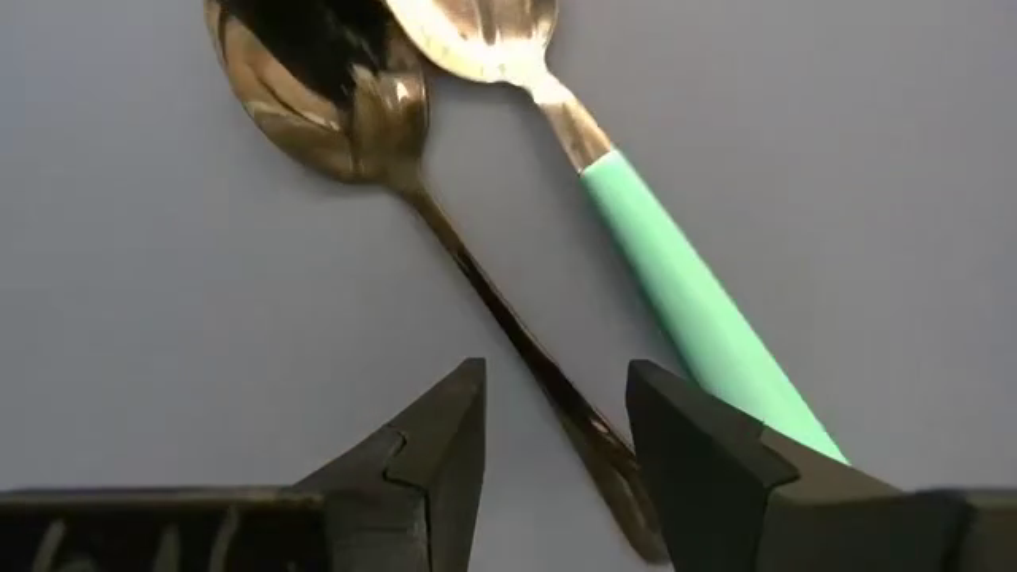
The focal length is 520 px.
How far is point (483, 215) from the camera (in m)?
0.13
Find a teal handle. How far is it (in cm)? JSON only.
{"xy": [733, 364], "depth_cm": 12.3}
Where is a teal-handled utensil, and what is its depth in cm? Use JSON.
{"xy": [482, 37], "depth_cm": 12.0}
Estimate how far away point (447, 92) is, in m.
0.13
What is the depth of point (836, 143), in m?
0.13
